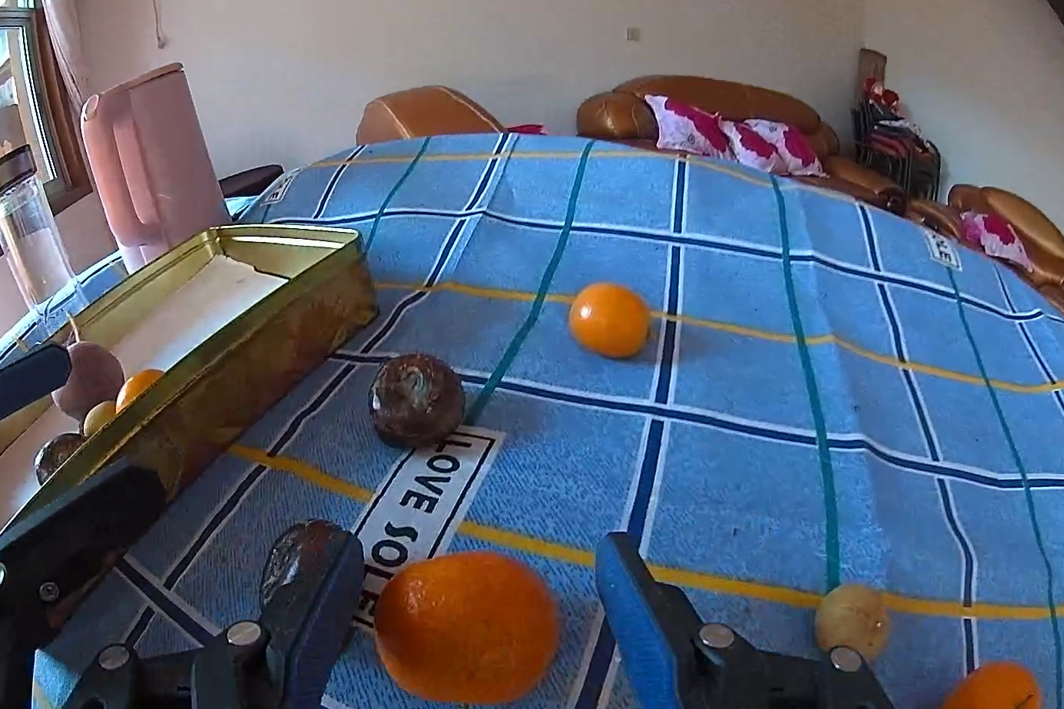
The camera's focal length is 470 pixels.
[request] Ignore everything else; how wide is the dark brown chestnut-like fruit located at [417, 400]?
[reply] 3.8 cm
[request] Depth to the orange located at [469, 629], please.
[reply] 9.8 cm
[request] Does the dark brown chestnut-like fruit located at [417, 400] or the yellowish fruit located at [853, 615] sit farther from the camera?
[reply] the dark brown chestnut-like fruit
